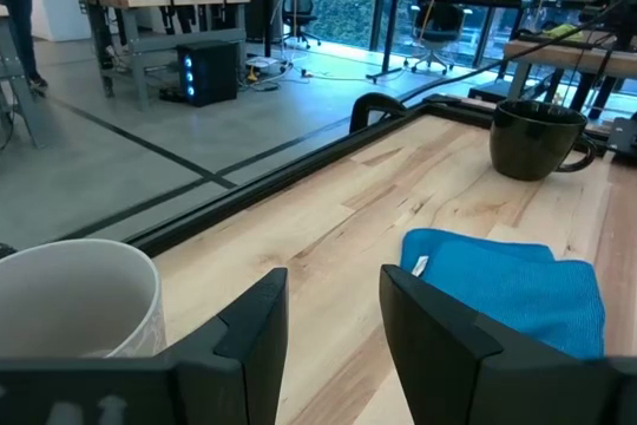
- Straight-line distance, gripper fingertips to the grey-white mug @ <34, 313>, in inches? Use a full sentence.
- The separation between the fingertips and the grey-white mug @ <34, 313> measures 7.9 inches.
